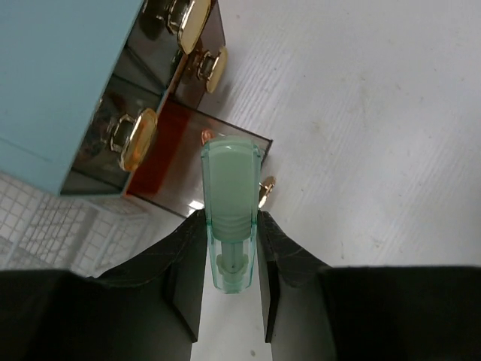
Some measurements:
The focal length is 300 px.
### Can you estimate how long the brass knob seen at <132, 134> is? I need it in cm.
approx. 3.3 centimeters

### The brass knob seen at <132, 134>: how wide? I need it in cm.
approx. 2.2 centimeters

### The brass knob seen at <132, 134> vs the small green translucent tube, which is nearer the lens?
the small green translucent tube

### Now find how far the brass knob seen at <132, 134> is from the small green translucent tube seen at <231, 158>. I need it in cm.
approx. 6.6 centimeters

